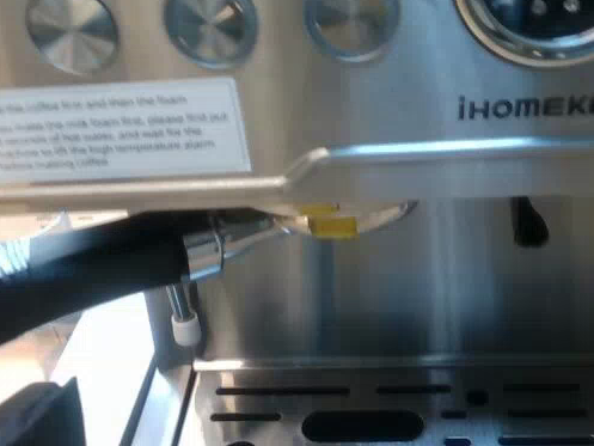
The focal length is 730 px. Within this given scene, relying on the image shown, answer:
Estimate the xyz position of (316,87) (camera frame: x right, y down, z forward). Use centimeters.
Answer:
(0.5, -3.2, 17.3)

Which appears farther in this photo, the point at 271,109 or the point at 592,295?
the point at 592,295

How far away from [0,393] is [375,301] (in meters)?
0.250

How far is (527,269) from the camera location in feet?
1.073

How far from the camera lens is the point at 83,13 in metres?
0.166

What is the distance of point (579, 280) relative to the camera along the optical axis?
1.079 feet

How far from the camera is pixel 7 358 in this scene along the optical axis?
0.478 metres

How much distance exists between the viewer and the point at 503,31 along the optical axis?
0.161 meters

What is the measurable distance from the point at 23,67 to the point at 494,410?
0.823ft

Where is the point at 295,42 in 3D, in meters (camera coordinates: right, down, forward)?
(0.000, -0.041, 0.166)

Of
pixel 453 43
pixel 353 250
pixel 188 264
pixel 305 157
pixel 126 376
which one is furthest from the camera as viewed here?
pixel 126 376

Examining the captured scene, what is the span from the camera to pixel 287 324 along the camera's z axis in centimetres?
35.6

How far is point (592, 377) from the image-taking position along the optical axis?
34.0 centimetres

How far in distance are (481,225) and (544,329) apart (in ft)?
0.231

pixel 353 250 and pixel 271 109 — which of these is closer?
pixel 271 109

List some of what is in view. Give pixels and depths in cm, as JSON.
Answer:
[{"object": "silver coffee machine", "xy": [501, 272], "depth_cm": 32.9}, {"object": "red-tipped dark metal holder", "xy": [95, 266], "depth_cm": 22.2}]

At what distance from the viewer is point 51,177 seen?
192 millimetres

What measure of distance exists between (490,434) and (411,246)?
3.58 inches
